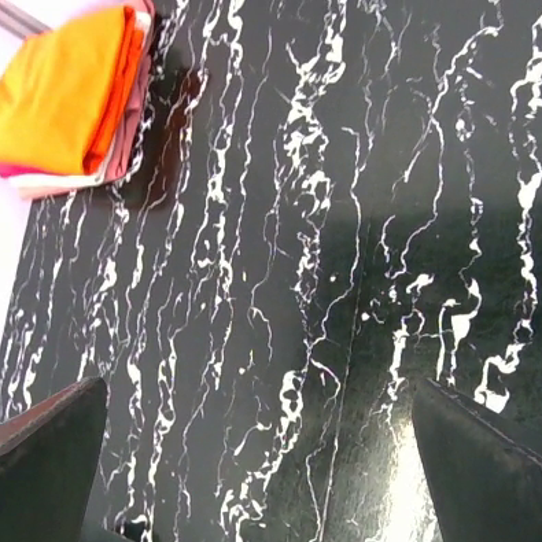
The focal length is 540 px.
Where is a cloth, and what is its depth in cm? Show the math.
Location: (55, 103)
Edge pixels: (39, 166), (81, 16)
Size in the image = sqrt((81 - 39)**2 + (166 - 16)**2) = 156 px
Real size ~ 20.0 cm
Distance = focal length * real size / size in the image = 540 * 20.0 / 156 = 69.2 cm
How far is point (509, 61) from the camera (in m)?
0.42
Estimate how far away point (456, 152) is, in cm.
43.1
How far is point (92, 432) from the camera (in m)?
0.14
